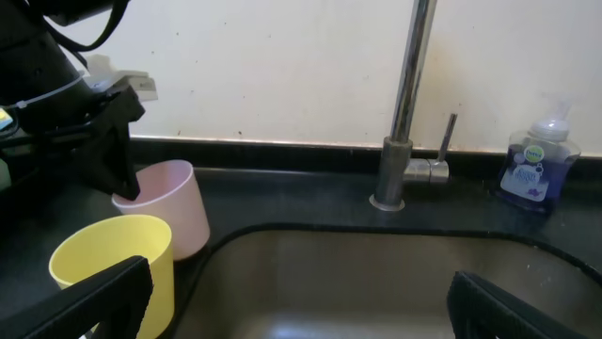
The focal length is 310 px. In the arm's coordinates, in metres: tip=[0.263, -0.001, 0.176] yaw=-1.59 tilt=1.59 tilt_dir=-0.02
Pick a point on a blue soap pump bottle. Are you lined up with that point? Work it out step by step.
Blue soap pump bottle: at (533, 164)
Going straight down, the gripper lands: below the picture
Offset right in the picture ≈ 0.308 m
Offset up in the picture ≈ 0.303 m
Picture right, in the arm's axes = (cos(yaw), sin(yaw)) = (cos(-1.59), sin(-1.59)) = (-0.019, -1.000)
Picture up, in the arm's axes = (-sin(yaw), cos(yaw)) = (1.000, -0.019)
Move = offset right × picture right + offset up × picture up = 0.308 × (-0.019, -1.000) + 0.303 × (1.000, -0.019) = (0.297, -0.314) m
Target = tip + move = (0.263, -0.001) + (0.297, -0.314) = (0.560, -0.315) m
Length of the move = √(0.297² + (-0.314)²) = 0.432 m
Lined up (within 0.02 m)? 0.432 ≥ 0.02, so no
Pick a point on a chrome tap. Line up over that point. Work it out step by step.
Chrome tap: at (406, 113)
Going straight down, the gripper lands: below the picture
Offset right in the picture ≈ 0.121 m
Offset up in the picture ≈ 0.284 m
Picture right, in the arm's axes = (cos(yaw), sin(yaw)) = (cos(-1.59), sin(-1.59)) = (-0.019, -1.000)
Picture up, in the arm's axes = (-sin(yaw), cos(yaw)) = (1.000, -0.019)
Move = offset right × picture right + offset up × picture up = 0.121 × (-0.019, -1.000) + 0.284 × (1.000, -0.019) = (0.282, -0.126) m
Target = tip + move = (0.263, -0.001) + (0.282, -0.126) = (0.545, -0.127) m
Length of the move = √(0.282² + (-0.126)²) = 0.309 m
Lined up before the move (within 0.02 m)? 0.309 ≥ 0.02, so no
